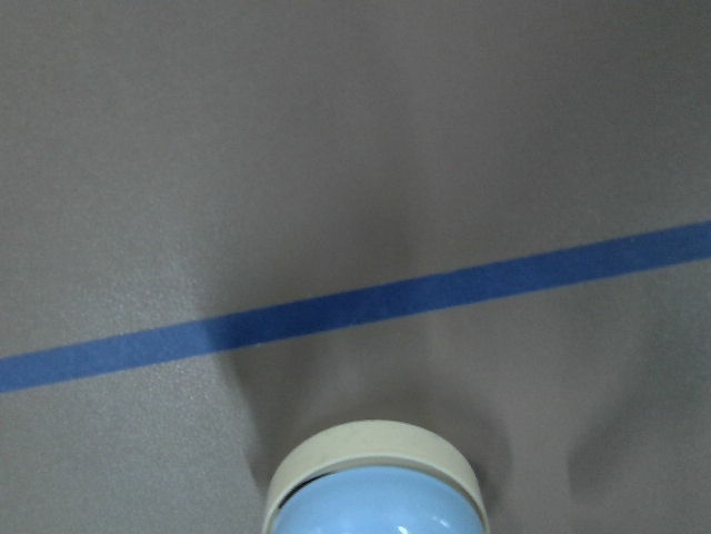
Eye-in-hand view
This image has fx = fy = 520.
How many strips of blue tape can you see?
There is one strip of blue tape.
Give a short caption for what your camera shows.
Light blue dome near blue tape
Pixel 424,90 or pixel 202,422: which one is farther away from the camera?
Pixel 202,422
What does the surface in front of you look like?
A plain grey surface
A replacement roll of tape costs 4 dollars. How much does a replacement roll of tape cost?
4 dollars
